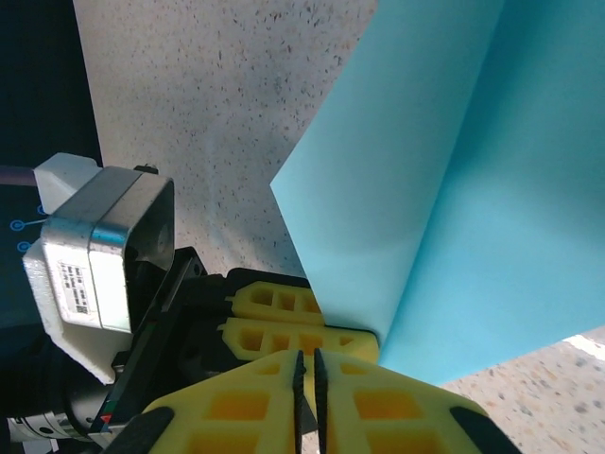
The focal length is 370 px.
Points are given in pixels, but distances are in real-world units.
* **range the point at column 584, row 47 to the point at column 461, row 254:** 6.9 cm
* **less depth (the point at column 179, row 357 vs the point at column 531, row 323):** the point at column 531, row 323
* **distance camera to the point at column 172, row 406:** 6.4 cm
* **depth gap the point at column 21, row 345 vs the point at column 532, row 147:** 7.1 cm
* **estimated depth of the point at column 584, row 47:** 9.4 cm
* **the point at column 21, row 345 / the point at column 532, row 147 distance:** 23.2 cm
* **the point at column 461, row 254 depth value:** 13.2 cm
